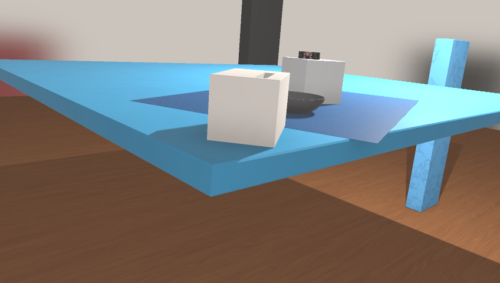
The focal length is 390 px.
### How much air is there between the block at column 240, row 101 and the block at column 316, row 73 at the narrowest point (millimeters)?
209 mm

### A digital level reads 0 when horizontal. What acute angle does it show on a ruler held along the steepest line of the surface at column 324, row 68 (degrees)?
90°

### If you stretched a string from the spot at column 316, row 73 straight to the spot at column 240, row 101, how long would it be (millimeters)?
350 mm

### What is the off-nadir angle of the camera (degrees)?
76°

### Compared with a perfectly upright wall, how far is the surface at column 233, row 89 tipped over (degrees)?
0°

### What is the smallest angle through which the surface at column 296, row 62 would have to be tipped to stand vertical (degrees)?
0°

